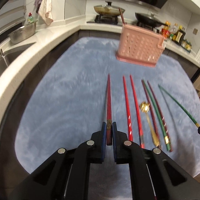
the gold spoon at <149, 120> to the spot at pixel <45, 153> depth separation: 0.057m
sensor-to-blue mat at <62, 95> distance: 0.240m
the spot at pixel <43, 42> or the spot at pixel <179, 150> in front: the spot at pixel <179, 150>
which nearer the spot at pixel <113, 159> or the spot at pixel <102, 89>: the spot at pixel <113, 159>
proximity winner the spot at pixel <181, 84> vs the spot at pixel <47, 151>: the spot at pixel <47, 151>
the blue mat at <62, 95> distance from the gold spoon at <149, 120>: 0.234m
